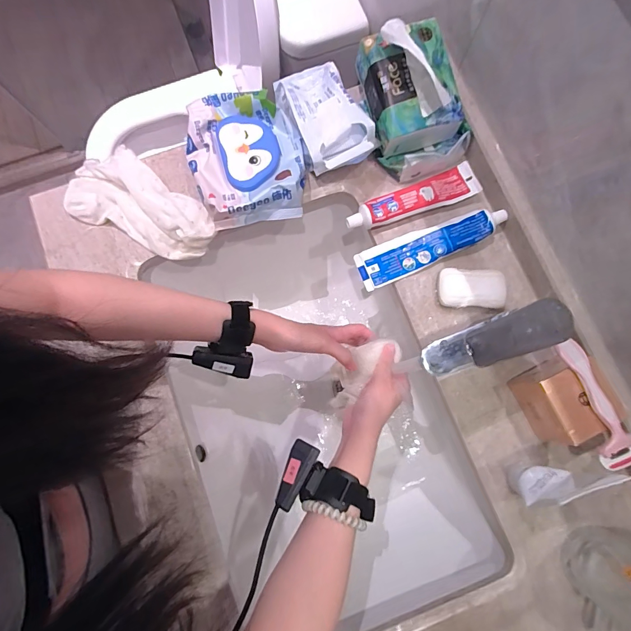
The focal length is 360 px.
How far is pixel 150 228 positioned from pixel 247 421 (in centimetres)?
31.3

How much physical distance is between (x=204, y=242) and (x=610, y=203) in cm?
43.9

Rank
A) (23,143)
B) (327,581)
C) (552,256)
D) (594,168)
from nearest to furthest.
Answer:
(327,581), (594,168), (552,256), (23,143)

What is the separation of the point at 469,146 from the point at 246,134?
0.297 m

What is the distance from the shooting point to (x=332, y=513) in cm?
34.0

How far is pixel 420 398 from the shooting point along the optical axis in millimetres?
612

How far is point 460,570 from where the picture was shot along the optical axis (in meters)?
0.457

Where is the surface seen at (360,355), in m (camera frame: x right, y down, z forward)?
(0.057, 0.050, 0.453)

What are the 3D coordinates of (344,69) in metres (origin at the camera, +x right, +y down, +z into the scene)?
(0.057, -0.478, 0.703)

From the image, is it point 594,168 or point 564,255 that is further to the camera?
point 564,255

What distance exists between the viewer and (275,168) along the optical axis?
452 millimetres

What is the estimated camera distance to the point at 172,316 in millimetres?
358

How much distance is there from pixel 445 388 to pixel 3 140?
6.357ft

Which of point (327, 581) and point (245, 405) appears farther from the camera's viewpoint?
point (245, 405)

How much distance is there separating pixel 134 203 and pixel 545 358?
0.567 meters

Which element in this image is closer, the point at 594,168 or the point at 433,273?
the point at 594,168

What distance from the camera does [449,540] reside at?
1.619 feet

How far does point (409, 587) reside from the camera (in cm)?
46.0

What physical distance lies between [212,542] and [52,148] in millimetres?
1738

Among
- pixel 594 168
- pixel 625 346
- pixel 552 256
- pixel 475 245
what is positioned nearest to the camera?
pixel 594 168

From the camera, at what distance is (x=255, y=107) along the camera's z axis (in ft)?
1.520

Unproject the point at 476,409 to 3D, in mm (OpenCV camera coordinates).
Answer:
(196, 114, 439)

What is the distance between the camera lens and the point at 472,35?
442 millimetres
